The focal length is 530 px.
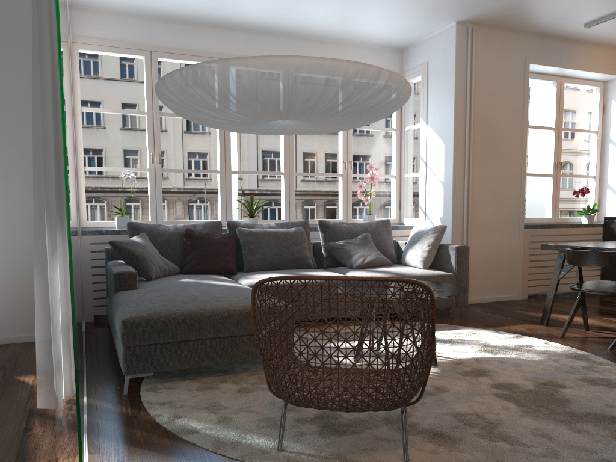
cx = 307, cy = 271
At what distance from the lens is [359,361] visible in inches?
131

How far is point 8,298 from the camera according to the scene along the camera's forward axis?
3.89 meters

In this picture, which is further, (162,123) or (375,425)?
(162,123)

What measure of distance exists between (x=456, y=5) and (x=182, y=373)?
3976 mm

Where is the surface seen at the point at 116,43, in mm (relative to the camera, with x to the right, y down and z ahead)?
(-1755, -2083, 4872)

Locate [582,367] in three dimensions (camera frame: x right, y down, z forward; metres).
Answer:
(1.64, 0.58, 3.19)

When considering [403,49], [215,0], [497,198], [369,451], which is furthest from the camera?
[403,49]

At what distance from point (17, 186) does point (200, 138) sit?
55991 millimetres

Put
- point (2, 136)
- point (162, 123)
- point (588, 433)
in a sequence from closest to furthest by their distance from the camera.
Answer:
1. point (588, 433)
2. point (2, 136)
3. point (162, 123)

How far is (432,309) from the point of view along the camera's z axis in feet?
6.17

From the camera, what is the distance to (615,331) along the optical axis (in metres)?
4.21

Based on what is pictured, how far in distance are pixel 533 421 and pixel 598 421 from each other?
285 mm

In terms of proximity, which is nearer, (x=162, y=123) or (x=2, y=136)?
(x=2, y=136)

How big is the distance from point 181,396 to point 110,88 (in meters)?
60.9

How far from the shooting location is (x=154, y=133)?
5081 mm

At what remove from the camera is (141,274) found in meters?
4.07

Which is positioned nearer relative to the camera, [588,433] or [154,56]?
[588,433]

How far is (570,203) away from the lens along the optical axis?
154ft

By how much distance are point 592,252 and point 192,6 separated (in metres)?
3.90

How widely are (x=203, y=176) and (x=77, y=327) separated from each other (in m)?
58.0

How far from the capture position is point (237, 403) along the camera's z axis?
2599 millimetres

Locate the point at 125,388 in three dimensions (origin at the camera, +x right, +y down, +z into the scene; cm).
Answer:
(-96, 62, 278)

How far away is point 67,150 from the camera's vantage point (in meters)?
1.43
